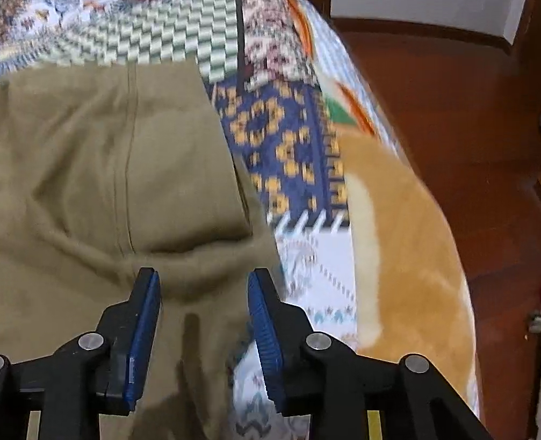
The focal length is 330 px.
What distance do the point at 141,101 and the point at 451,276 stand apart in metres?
0.254

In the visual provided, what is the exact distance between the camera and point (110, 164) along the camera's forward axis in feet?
0.570

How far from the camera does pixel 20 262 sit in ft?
0.492

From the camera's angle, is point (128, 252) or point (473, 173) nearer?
point (128, 252)

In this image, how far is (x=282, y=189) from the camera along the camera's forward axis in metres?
0.196

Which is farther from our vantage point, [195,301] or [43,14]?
[43,14]

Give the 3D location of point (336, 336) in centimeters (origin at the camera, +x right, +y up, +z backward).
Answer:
(3.4, -5.7, -15.5)

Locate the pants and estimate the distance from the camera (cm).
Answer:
(38, 186), 16.1 cm

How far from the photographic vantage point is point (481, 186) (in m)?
1.005

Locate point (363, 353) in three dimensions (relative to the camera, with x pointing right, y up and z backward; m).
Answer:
(0.050, -0.067, -0.154)

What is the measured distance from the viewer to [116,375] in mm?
64

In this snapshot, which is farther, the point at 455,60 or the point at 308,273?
the point at 455,60

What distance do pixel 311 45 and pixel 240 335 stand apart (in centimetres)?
41.0

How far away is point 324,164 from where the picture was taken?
0.203 metres

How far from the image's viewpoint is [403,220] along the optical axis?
0.203 meters

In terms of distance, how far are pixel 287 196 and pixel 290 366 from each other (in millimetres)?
129

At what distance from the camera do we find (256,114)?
23.7cm

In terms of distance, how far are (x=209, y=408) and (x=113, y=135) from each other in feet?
0.552
